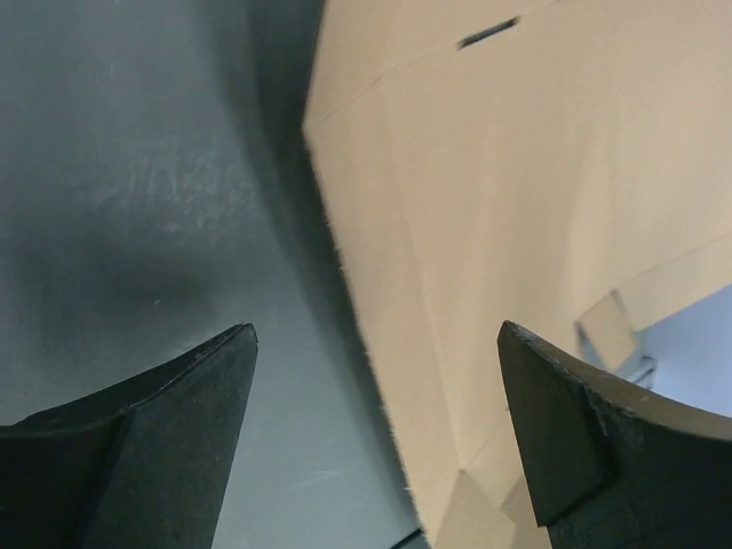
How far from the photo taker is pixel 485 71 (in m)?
0.24

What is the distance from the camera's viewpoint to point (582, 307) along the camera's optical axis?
0.41 meters

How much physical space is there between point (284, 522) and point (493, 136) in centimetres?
22.6

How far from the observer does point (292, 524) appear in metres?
0.21

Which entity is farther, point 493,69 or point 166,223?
point 493,69

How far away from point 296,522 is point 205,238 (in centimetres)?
14.1

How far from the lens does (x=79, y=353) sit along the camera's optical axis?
130 mm

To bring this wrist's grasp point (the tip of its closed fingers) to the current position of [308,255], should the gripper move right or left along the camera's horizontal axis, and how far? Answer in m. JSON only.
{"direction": "left", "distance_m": 0.027}

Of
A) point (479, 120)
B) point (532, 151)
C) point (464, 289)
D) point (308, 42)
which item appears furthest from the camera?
point (532, 151)

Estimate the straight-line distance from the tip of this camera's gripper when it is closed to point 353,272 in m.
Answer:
0.05

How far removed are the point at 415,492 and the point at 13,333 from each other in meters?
0.20

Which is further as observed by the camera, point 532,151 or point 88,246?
point 532,151

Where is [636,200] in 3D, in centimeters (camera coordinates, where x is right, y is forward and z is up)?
(26.5, 44.4, 7.5)

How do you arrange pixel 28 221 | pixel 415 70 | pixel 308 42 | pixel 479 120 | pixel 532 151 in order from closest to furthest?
1. pixel 28 221
2. pixel 308 42
3. pixel 415 70
4. pixel 479 120
5. pixel 532 151

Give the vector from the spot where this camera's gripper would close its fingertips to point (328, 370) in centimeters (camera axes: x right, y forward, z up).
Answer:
(-2.0, 5.3, -2.4)

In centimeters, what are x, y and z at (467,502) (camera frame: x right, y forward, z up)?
(6.4, 30.0, -15.4)

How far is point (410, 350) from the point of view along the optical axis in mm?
233

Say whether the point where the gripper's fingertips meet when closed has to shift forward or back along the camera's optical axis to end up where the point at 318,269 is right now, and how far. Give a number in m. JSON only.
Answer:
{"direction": "forward", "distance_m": 0.038}

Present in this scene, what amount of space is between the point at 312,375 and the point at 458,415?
0.432 feet

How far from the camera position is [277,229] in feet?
0.56

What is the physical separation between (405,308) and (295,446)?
0.270ft

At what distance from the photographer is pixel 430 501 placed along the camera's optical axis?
0.27 metres

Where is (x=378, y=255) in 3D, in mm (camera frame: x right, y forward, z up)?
(3, 200, 9)

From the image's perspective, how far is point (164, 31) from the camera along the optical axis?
5.08 inches

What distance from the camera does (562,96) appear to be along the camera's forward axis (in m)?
0.30

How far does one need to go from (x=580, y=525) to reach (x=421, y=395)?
159 millimetres
